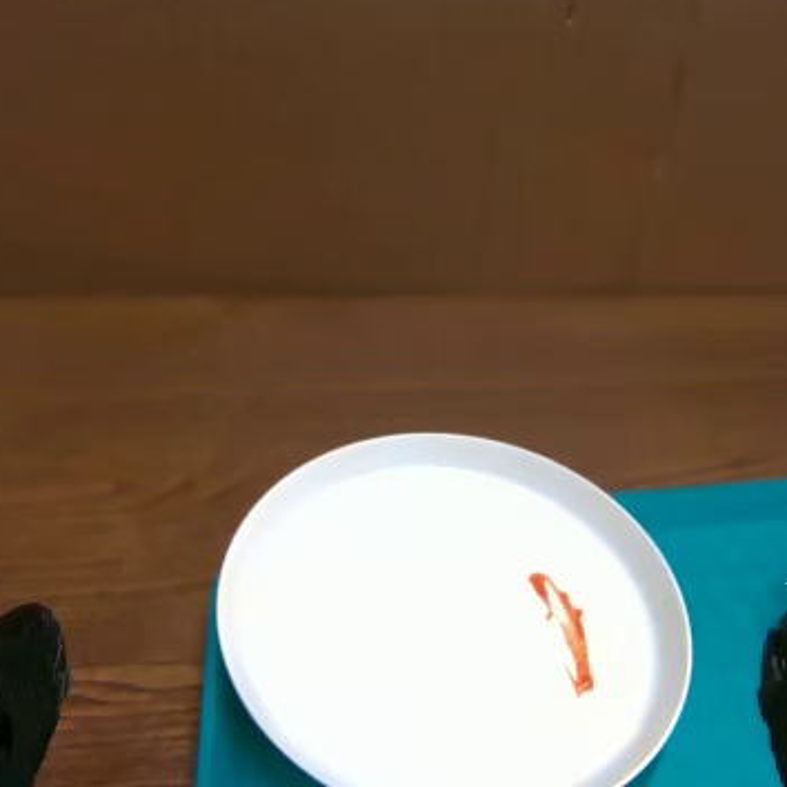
vertical distance from gripper axis to the white plate at (403, 668) (gripper frame)? Give it in cm. Count down as positive. Answer: 15.0
Determine whether the turquoise tray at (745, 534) is within 15 cm of the end-effector fingertips. Answer yes or no. Answer: no
how much further does the gripper need to advance to be level with the white plate at (403, 668)
Give it in cm. Answer: 13.4
By how much, and which way, is the white plate at (403, 668) off to the side of the gripper? Give it in cm. Count right as positive. Answer: -0.4
